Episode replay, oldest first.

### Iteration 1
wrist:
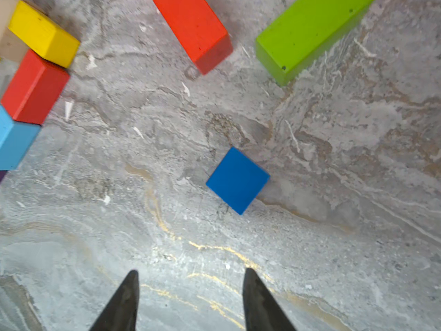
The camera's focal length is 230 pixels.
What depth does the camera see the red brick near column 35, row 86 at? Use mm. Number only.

209

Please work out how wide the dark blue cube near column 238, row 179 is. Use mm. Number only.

30


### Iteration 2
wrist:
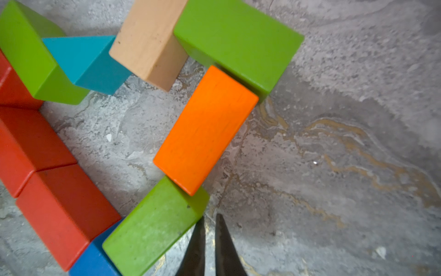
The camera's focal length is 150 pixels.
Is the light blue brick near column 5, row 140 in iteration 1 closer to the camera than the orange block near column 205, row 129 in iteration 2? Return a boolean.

False

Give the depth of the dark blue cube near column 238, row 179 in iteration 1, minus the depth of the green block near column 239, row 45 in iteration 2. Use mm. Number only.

69

